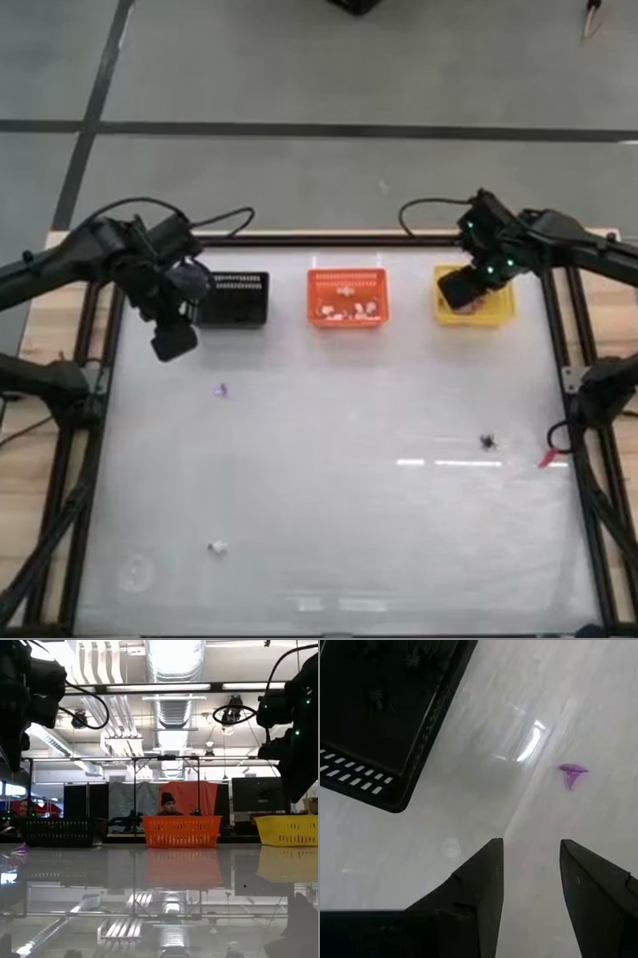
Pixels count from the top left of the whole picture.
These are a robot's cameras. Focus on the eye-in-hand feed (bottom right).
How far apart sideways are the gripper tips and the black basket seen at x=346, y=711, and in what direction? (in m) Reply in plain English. Laterally, the black basket seen at x=346, y=711 lies away from the gripper tips by 0.126 metres left.
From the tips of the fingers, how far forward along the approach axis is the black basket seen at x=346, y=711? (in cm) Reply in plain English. Ignoring sideways offset, the black basket seen at x=346, y=711 is ahead of the fingertips along the tool axis by 11.7 centimetres.
